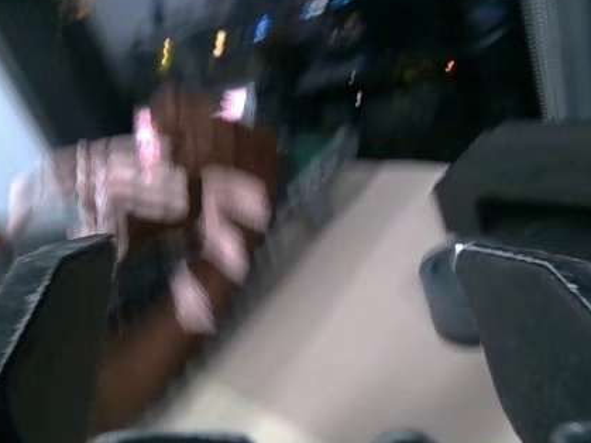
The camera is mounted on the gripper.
Which is nearer to the camera, would you say: the point at column 99, row 239 or the point at column 302, row 253? Answer: In the comparison between the point at column 99, row 239 and the point at column 302, row 253, the closer to the camera is the point at column 99, row 239.
Report the depth value at the point at column 350, row 191. Answer: Seen from the camera, the point at column 350, row 191 lies at a depth of 67.7cm.
Relative to the camera, is the point at column 350, row 225 nearer than the point at column 566, row 68? (yes/no) Answer: Yes
depth from camera for the point at column 570, row 354 Answer: The camera depth at the point at column 570, row 354 is 7.5cm.
What's the camera's distance to the point at column 51, row 384? Answer: The z-distance from the camera to the point at column 51, row 384 is 6.7cm.
Taking depth into account, what's the distance between the point at column 570, row 354 and the point at column 51, row 384? Answer: The real-world distance between the point at column 570, row 354 and the point at column 51, row 384 is approximately 6.7cm.
